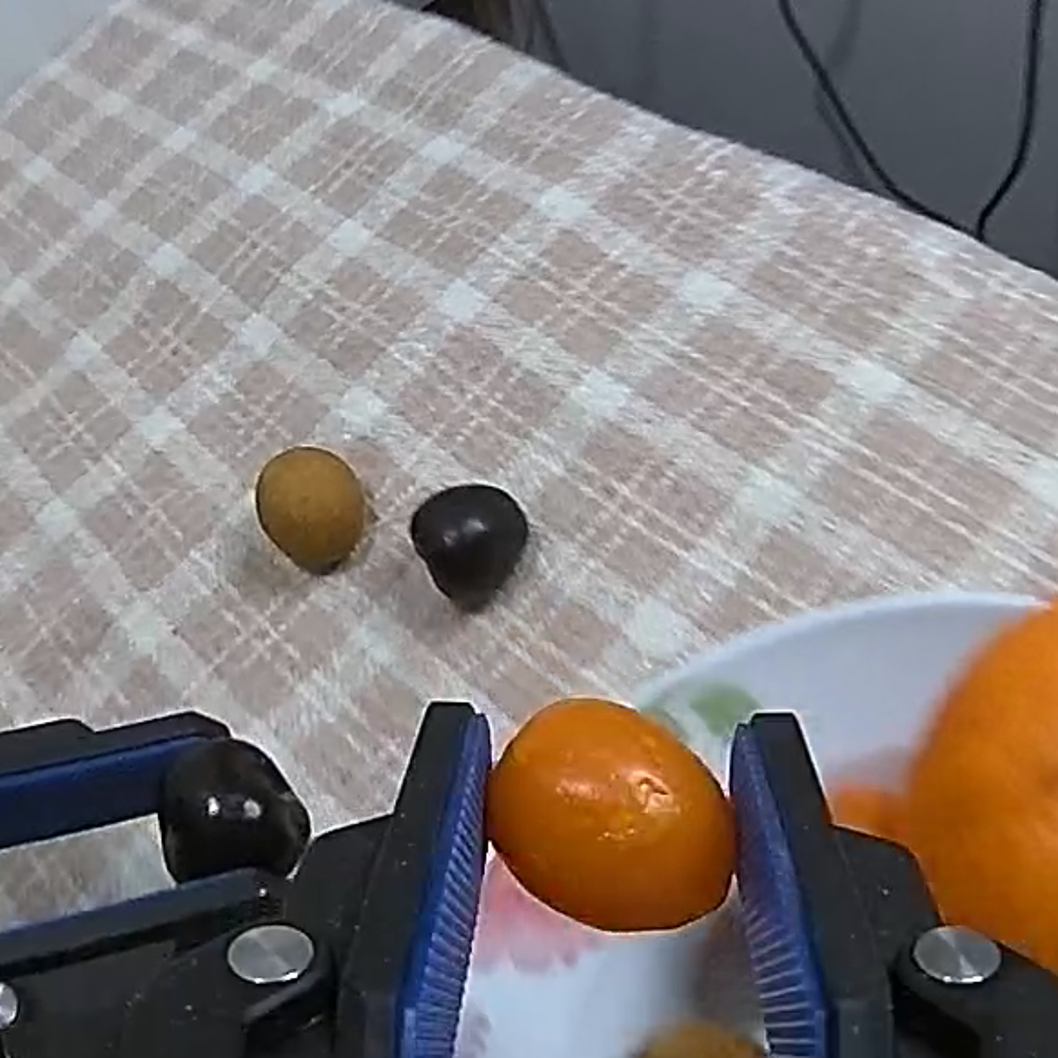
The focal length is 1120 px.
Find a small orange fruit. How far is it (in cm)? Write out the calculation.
Position in the image: (605, 817)
Opposite edges: (567, 915), (662, 725)
Size in the image = sqrt((662 - 567)^2 + (915 - 725)^2) = 212 px
Real size ≈ 2.4 cm
Distance = focal length * real size / size in the image = 1120 * 2.4 / 212 = 12.7 cm
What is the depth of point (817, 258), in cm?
27.5
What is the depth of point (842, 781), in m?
0.193
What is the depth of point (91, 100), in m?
0.382
